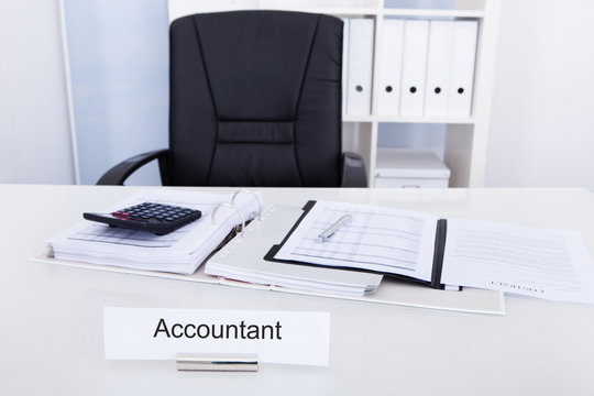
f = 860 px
(1) Judging from the image, how far is the black calculator at x=149, y=217 from the black binder cover at x=436, y=253?
Solution: 44 centimetres
(2) Using depth, how far is the white storage box at x=409, y=168 from the white name plate card at x=218, y=333?
Solution: 169 centimetres
(3) Assess if the black calculator at x=149, y=217 is at a larger distance from the camera than the white name plate card at x=218, y=333.
Solution: yes
(4) Between the white storage box at x=409, y=168 and the black binder cover at x=436, y=253, which is nearer the lens?
Solution: the black binder cover
(5) Determine the distance from the spot at pixel x=351, y=245 to the spot at pixel x=122, y=74.
Solution: 190 centimetres
(6) Camera-to-spot at pixel x=264, y=84 range?
Solution: 204 centimetres
(7) Depth reading at the spot at pixel x=295, y=293?
Solution: 118 centimetres
(8) Where along the depth axis is the spot at pixel x=351, y=245, counting from the camera?
Solution: 129 centimetres
